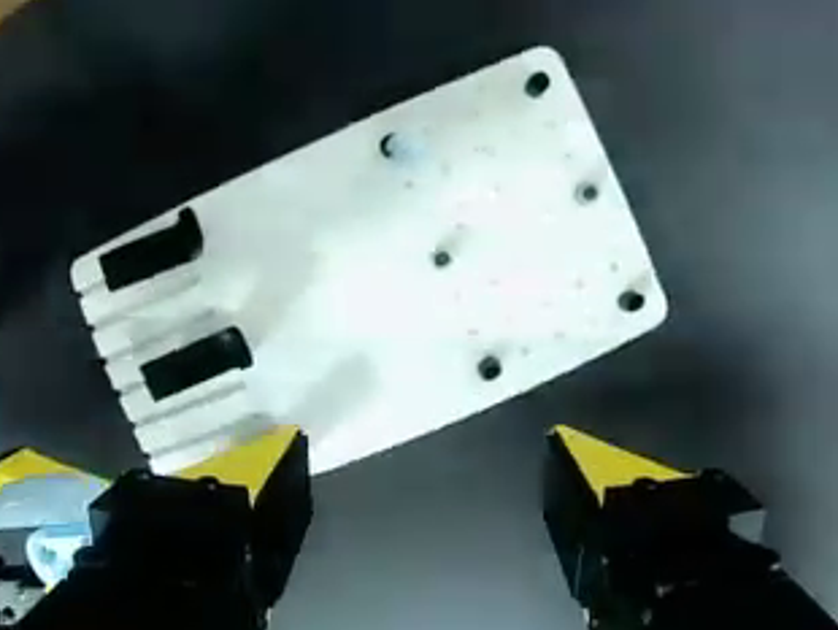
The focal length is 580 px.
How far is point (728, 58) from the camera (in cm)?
30.2
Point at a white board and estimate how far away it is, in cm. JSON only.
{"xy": [331, 296], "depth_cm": 28.2}
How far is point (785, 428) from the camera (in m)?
0.30
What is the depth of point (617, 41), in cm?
30.0
